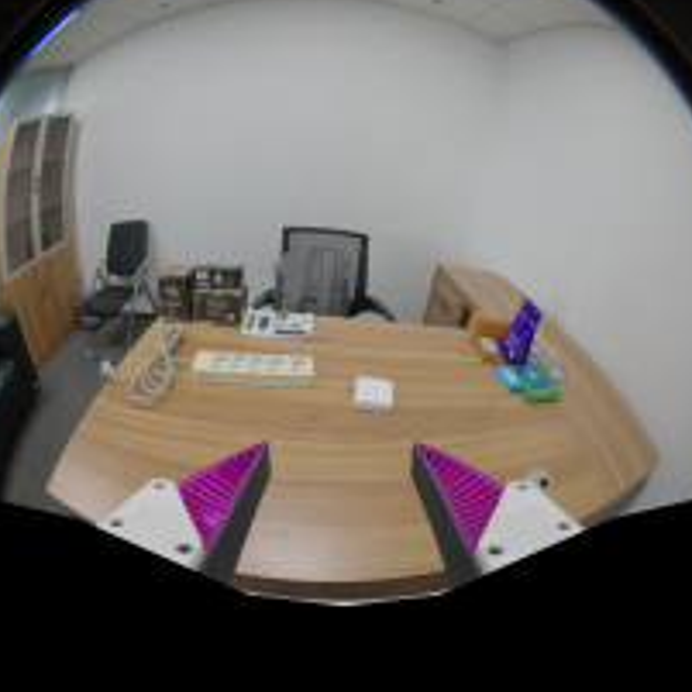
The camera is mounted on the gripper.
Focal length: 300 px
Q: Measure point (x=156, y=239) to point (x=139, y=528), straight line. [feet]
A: ~7.2 feet
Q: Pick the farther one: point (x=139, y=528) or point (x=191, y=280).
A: point (x=191, y=280)
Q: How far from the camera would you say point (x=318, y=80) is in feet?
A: ~4.1 feet
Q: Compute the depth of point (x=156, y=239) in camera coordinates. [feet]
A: ~5.5 feet
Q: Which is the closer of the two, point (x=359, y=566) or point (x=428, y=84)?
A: point (x=359, y=566)
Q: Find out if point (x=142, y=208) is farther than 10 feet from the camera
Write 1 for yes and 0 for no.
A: 0
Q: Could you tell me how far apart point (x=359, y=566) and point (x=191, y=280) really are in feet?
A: ~2.5 feet
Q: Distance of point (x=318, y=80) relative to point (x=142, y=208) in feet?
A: ~4.6 feet
